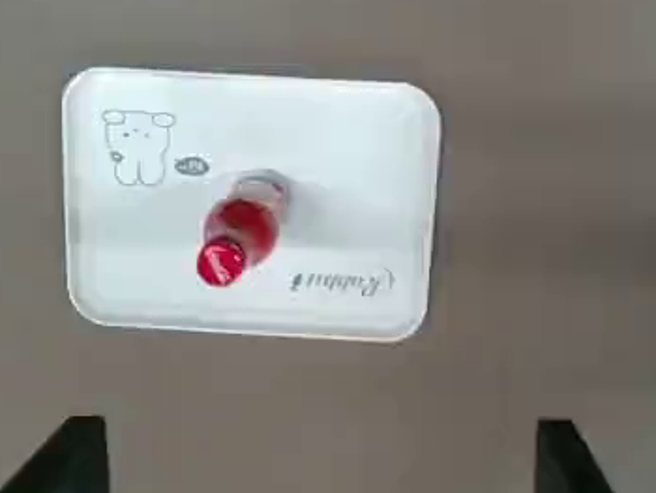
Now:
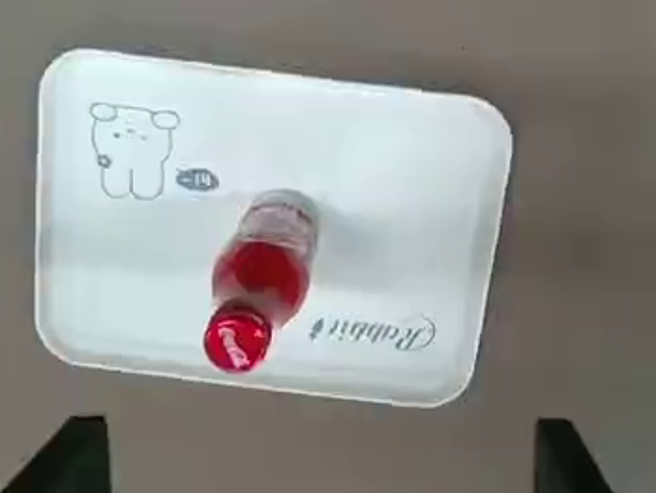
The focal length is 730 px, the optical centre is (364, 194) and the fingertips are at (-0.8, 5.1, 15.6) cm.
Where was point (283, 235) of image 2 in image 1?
[260, 197]
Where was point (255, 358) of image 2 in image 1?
[235, 275]
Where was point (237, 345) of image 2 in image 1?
[221, 265]
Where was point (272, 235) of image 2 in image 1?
[250, 196]
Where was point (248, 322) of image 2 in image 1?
[228, 249]
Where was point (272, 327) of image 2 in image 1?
[248, 255]
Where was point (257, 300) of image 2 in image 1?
[236, 236]
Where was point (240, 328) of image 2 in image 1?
[223, 253]
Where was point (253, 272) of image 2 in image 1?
[233, 216]
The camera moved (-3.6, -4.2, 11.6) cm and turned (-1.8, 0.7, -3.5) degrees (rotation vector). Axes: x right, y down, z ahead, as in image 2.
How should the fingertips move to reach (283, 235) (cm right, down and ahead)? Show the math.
Match in image 1: (260, 197)
Lens distortion: small
With the camera's turn undone = (260, 197) rotated by (1.8, -0.7, 3.5) degrees = (252, 167)
Shift in y = 167 - 235 = -68 px
Pixels from centre = 167 - 194 = -27 px
Depth = (focal length * move down - pixels from centre * move ahead) / shift = (730 * (-4.2) - (-27) * 11.6) / (-68) = (-3066 - (-313.2)) / (-68) = -2752.8 / (-68) = 40.5 cm
Right of the camera = (x - centre x) * depth / focal length = (283 - 364) * 40.5 / 730 = -4.5 cm
Down from the camera = (y - centre y) * depth / focal length = (235 - 194) * 40.5 / 730 = 2.3 cm
Offset = (right, down, depth) - fingertips = (-4.5, 2.3, 40.5) - (-0.8, 5.1, 15.6) = (-3.7, -2.8, 24.9) cm
Between the fingers? no
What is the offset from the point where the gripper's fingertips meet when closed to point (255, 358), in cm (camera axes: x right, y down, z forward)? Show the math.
Match in image 1: (235, 275)
Lens distortion: small
With the camera's turn undone = (235, 275) rotated by (1.8, -0.7, 3.5) degrees = (222, 244)
Shift in y = 244 - 358 = -114 px
Pixels from centre = 244 - 194 = 50 px
Depth = (focal length * move down - pixels from centre * move ahead) / shift = (730 * (-4.2) - 50 * 11.6) / (-114) = (-3066 - 580) / (-114) = -3646 / (-114) = 32.0 cm
Right of the camera = (x - centre x) * depth / focal length = (255 - 364) * 32.0 / 730 = -4.8 cm
Down from the camera = (y - centre y) * depth / focal length = (358 - 194) * 32.0 / 730 = 7.2 cm
Offset = (right, down, depth) - fingertips = (-4.8, 7.2, 32.0) - (-0.8, 5.1, 15.6) = (-4.0, 2.1, 16.4) cm
Between the fingers? no
